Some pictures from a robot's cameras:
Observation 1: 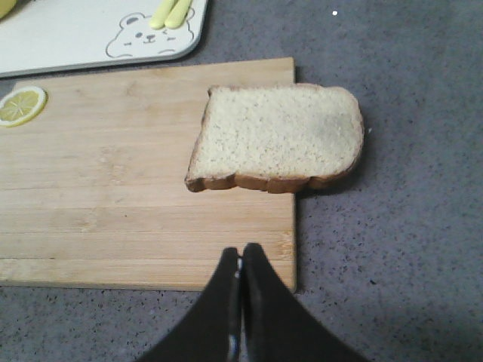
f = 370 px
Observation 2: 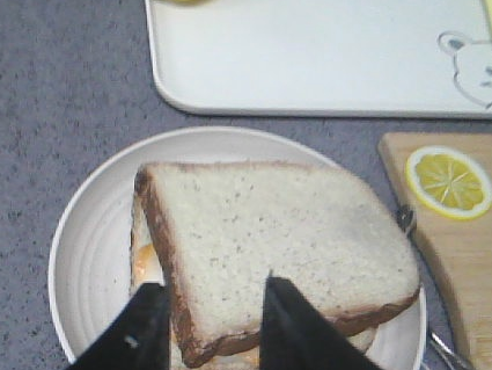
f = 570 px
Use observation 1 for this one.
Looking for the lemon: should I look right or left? left
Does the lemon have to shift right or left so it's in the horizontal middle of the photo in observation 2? left
